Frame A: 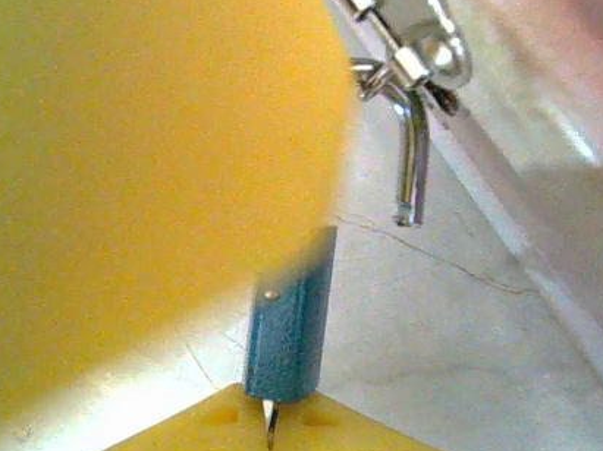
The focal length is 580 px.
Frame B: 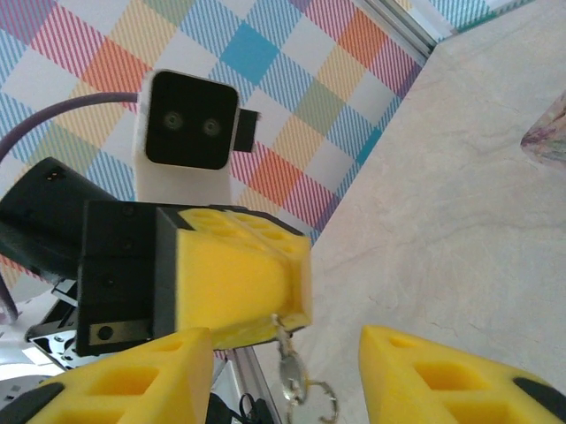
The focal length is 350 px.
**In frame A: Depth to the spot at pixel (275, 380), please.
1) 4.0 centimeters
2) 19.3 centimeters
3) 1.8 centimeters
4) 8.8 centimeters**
4

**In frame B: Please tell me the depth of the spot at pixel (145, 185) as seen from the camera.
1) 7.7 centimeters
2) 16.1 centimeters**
2

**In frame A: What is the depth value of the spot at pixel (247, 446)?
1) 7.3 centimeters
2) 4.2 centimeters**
1

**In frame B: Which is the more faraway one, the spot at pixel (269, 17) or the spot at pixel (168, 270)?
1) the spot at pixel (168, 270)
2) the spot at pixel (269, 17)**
2

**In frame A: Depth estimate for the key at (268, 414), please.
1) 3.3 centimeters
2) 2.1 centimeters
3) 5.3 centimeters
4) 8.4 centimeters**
4

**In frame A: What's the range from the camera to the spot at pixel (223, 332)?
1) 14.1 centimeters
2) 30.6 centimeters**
1

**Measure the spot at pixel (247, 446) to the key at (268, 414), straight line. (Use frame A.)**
1.1 centimeters.

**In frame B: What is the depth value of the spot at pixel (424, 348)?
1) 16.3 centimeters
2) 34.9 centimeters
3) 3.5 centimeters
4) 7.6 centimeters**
4

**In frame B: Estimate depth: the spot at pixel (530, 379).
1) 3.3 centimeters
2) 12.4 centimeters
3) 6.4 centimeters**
3

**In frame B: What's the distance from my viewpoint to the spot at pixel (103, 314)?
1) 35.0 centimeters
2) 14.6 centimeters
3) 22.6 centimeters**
2

